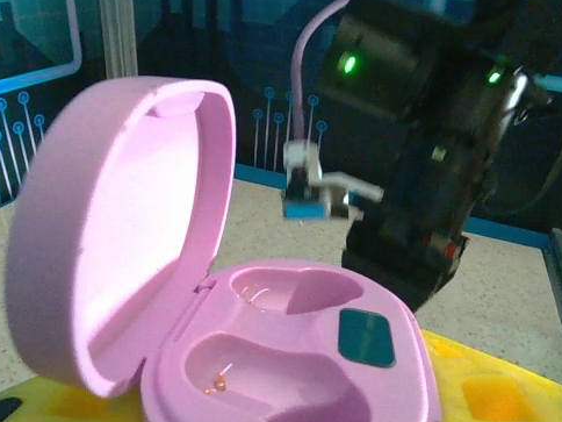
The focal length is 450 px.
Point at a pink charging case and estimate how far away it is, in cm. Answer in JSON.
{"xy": [265, 364], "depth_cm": 7.3}
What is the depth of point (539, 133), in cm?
61.1
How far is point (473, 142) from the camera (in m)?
0.269
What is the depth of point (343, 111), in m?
0.695
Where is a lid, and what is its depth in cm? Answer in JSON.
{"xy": [117, 226], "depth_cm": 8.9}
